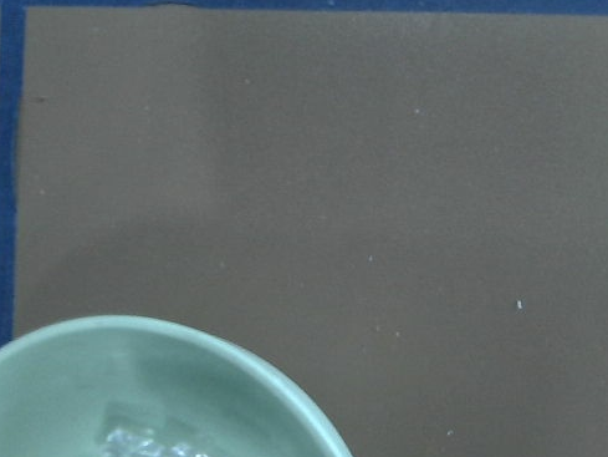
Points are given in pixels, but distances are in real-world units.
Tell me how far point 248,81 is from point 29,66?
7.9 centimetres

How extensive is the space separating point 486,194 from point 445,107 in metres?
0.03

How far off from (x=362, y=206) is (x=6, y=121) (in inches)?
5.14

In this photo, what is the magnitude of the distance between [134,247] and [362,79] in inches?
3.86

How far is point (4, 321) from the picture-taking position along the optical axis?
211 mm

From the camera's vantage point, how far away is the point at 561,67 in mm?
187

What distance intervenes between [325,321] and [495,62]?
4.07 inches

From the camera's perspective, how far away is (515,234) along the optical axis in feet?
0.62

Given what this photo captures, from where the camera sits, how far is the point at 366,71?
0.20 metres

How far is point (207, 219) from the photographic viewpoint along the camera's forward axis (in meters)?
0.20

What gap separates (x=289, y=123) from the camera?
7.82 inches

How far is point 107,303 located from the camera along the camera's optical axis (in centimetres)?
20.6

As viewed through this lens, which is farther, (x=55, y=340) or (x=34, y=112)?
(x=34, y=112)

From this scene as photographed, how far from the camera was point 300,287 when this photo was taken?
0.20 meters

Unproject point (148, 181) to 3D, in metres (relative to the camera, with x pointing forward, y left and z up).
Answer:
(0.205, 0.054, 0.016)

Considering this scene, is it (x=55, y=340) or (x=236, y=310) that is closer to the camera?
(x=55, y=340)

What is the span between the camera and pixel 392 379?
0.19m

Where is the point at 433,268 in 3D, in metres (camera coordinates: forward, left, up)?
(0.192, -0.044, -0.013)

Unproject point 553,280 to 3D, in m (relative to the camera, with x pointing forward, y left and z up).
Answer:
(0.187, -0.083, -0.017)

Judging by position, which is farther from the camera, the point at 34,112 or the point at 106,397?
the point at 34,112

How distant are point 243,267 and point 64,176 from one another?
7.2cm
